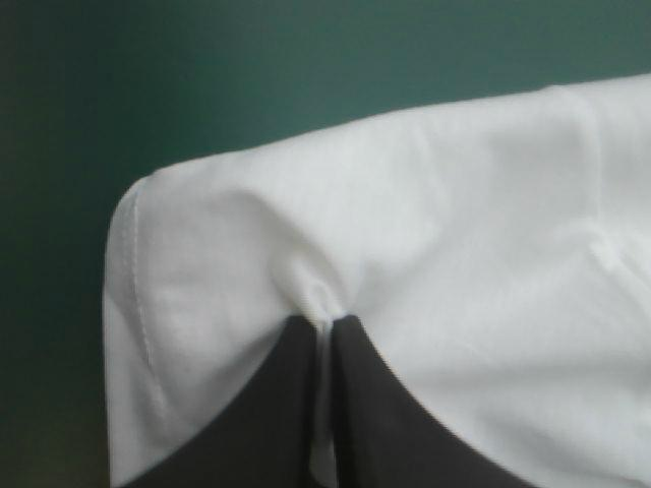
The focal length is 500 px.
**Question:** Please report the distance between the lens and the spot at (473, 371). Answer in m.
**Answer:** 0.139

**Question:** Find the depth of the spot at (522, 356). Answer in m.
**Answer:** 0.141

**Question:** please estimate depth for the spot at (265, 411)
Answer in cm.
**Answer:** 7.7

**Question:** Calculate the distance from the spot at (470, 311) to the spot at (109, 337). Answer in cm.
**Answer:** 9.8

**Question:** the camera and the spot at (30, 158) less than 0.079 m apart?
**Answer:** no

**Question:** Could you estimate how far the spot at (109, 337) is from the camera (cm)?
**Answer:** 13.3

